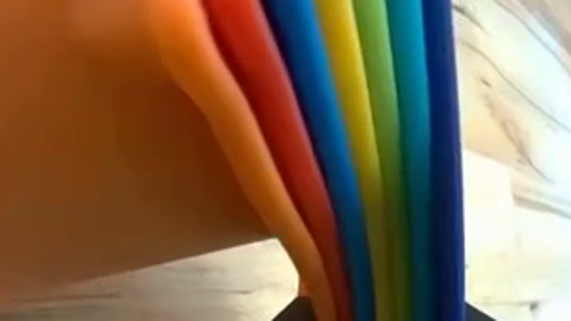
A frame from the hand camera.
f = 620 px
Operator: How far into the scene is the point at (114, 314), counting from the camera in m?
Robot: 0.131
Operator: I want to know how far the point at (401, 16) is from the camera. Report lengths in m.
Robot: 0.074
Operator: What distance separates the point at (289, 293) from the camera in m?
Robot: 0.174
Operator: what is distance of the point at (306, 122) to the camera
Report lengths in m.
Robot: 0.078
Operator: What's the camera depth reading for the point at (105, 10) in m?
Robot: 0.078
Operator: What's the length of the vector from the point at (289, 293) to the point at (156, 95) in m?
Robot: 0.105
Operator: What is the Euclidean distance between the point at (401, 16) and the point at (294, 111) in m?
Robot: 0.017
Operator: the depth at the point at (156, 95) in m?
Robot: 0.081
